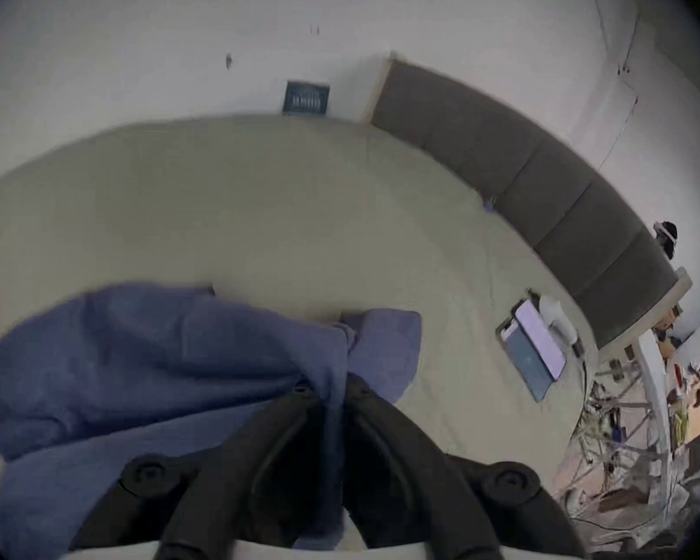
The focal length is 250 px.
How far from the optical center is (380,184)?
489 millimetres

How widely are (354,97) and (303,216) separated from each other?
2.716 ft

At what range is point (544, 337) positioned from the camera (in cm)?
36.2

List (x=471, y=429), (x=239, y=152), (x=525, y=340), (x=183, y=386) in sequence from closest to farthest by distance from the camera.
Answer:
(x=183, y=386), (x=471, y=429), (x=525, y=340), (x=239, y=152)

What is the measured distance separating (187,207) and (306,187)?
0.652ft

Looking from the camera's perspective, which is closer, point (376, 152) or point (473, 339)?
point (473, 339)

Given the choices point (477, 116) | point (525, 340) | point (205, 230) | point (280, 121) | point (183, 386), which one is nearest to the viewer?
point (183, 386)

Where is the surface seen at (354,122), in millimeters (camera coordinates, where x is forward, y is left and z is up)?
(818, -23, 594)

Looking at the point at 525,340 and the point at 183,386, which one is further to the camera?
the point at 525,340

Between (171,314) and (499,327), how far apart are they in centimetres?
41.7

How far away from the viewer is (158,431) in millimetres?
117

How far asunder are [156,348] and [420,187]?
56.0 centimetres

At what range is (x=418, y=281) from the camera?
340mm

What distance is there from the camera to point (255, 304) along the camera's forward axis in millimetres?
239

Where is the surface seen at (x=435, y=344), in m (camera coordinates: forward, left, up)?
(0.283, -0.103, -0.077)

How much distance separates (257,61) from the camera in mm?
555

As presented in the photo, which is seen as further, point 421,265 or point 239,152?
point 239,152

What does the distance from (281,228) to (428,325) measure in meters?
0.229

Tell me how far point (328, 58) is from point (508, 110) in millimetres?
640

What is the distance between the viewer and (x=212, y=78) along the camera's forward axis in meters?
0.522

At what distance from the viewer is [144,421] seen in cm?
12.3

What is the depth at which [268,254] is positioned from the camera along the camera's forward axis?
0.940 feet

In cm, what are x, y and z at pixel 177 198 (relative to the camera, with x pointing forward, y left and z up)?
(29.7, 25.6, 12.2)
